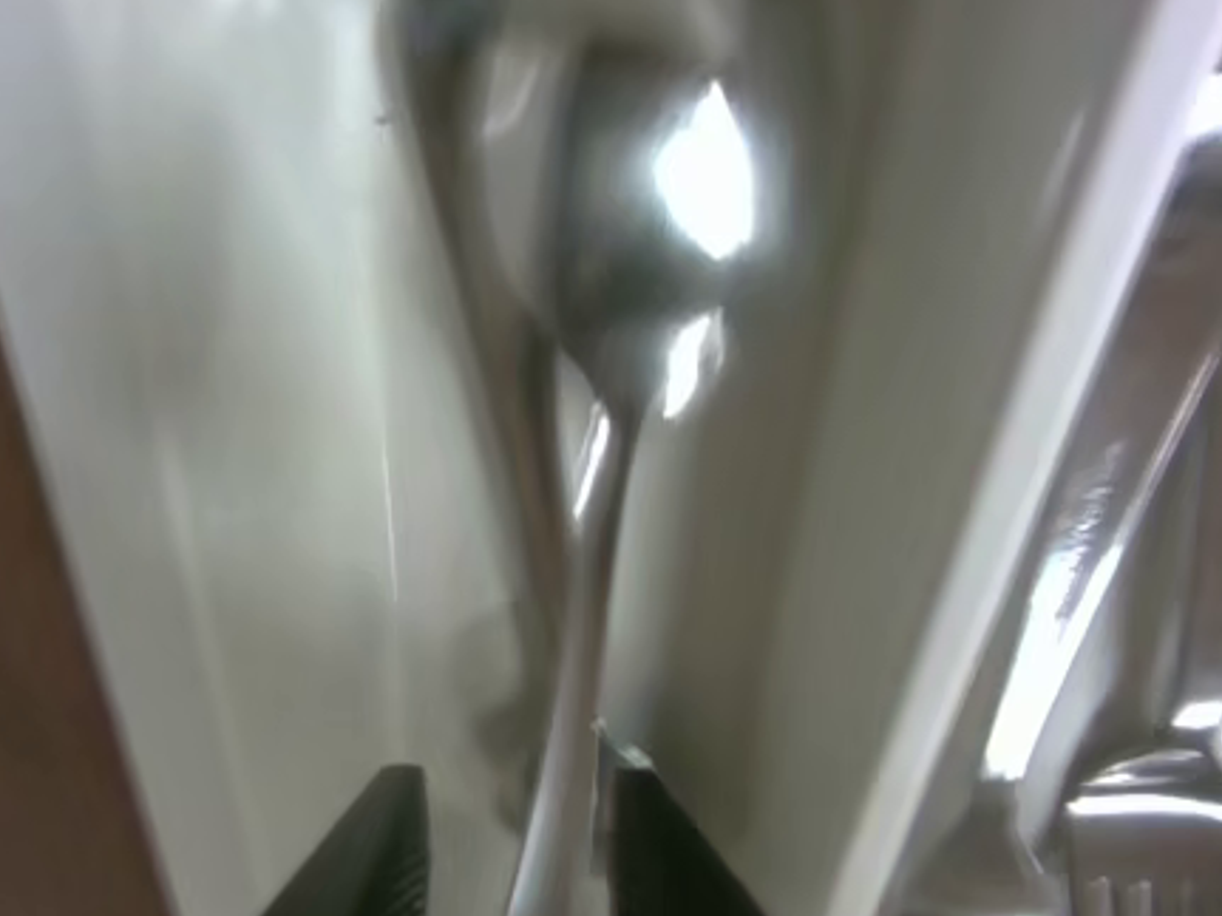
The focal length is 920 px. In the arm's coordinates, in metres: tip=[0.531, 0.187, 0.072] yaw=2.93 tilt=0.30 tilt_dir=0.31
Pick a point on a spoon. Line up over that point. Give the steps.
Spoon: at (650, 180)
Where the gripper would land: (623, 446)
Gap right in the picture ≈ 0.001 m
Gap up in the picture ≈ 0.044 m
Picture right, in the arm's axes = (cos(yaw), sin(yaw)) = (cos(2.93), sin(2.93)) = (-0.978, 0.210)
Picture up, in the arm's axes = (-sin(yaw), cos(yaw)) = (-0.210, -0.978)
Move = gap right × picture right + gap up × picture up = 0.001 × (-0.978, 0.210) + 0.044 × (-0.210, -0.978) = (-0.010, -0.043) m
Target = tip + move = (0.531, 0.187) + (-0.010, -0.043) = (0.521, 0.144) m
Length of the move = √((-0.010)² + (-0.043)²) = 0.044 m
Lined up already (within 0.02 m)? 0.044 ≥ 0.02, so no
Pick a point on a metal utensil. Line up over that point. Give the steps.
Metal utensil: at (979, 903)
Where the gripper would land: (623, 446)
Gap right in the picture ≈ 0.077 m
Gap up in the picture ≈ -0.087 m
Picture right, in the arm's axes = (cos(yaw), sin(yaw)) = (cos(2.93), sin(2.93)) = (-0.978, 0.210)
Picture up, in the arm's axes = (-sin(yaw), cos(yaw)) = (-0.210, -0.978)
Move = gap right × picture right + gap up × picture up = 0.077 × (-0.978, 0.210) + (-0.087) × (-0.210, -0.978) = (-0.057, 0.101) m
Target = tip + move = (0.531, 0.187) + (-0.057, 0.101) = (0.474, 0.288) m
Length of the move = √((-0.057)² + 0.101²) = 0.116 m
Lined up already (within 0.02 m)? 0.116 ≥ 0.02, so no
